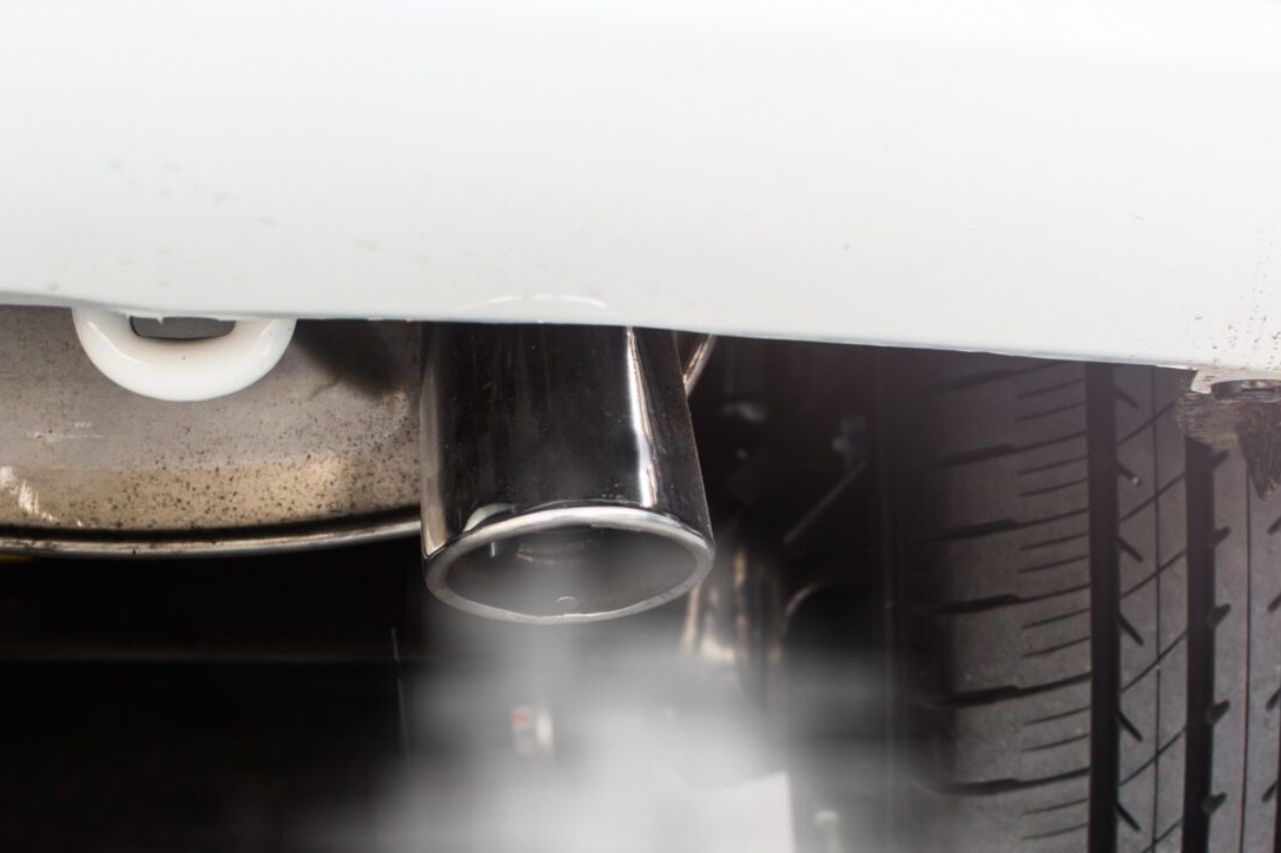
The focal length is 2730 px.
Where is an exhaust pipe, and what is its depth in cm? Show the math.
Location: (559, 471)
Endpoints: (483, 326), (628, 614)
Size in pixels = √((628 − 483)² + (614 − 326)²) = 322 px
Real size ≈ 8.3 cm
Distance from the camera = focal length × real size / size in pixels = 2730 × 8.3 / 322 = 70.4 cm
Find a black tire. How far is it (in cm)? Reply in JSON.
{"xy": [1189, 804], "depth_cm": 85.0}
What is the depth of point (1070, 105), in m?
0.610
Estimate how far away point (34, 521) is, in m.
0.837
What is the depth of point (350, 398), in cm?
80.0
